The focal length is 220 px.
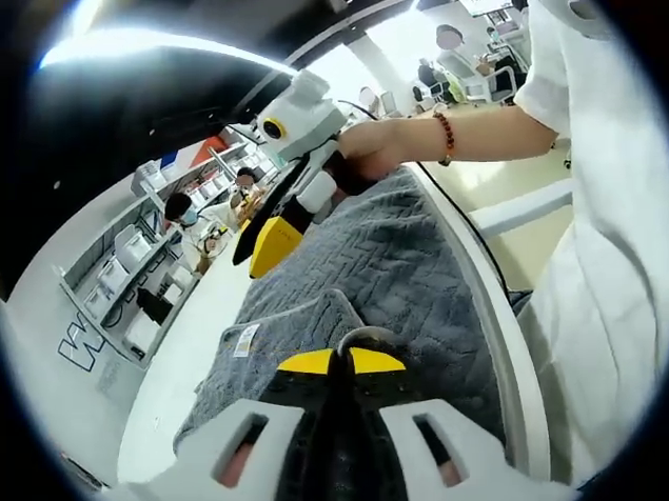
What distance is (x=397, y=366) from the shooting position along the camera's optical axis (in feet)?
0.29

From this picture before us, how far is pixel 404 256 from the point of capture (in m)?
0.19

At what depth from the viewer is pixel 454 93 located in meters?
3.02

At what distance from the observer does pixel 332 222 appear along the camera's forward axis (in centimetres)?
36.3

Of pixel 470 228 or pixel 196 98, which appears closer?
pixel 470 228

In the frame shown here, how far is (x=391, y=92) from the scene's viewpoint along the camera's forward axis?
2.78 meters

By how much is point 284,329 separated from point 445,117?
1.006 ft

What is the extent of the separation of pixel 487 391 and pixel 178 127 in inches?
167.88

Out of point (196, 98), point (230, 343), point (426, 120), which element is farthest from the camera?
point (196, 98)

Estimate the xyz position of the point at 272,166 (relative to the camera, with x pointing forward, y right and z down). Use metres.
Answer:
(4.660, -1.408, -1.888)

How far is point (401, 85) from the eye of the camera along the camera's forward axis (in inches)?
166.94

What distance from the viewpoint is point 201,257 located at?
1.46 metres

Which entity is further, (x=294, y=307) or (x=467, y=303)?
(x=294, y=307)

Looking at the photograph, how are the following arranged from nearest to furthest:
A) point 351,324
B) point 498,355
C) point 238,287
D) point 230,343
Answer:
point 498,355 < point 351,324 < point 230,343 < point 238,287

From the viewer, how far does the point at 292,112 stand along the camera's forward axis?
17.2 centimetres

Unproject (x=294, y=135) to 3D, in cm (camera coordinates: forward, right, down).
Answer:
(18.5, -3.8, -10.7)

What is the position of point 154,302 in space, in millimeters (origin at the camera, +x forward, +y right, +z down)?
(1729, -1897, 544)

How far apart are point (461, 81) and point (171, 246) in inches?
148.65

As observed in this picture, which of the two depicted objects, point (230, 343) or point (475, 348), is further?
point (230, 343)

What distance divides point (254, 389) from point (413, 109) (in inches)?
239.19

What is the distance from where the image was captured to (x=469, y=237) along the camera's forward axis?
0.16m

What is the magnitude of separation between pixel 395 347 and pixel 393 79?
6.07 m

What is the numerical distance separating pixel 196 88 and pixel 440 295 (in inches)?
155.23
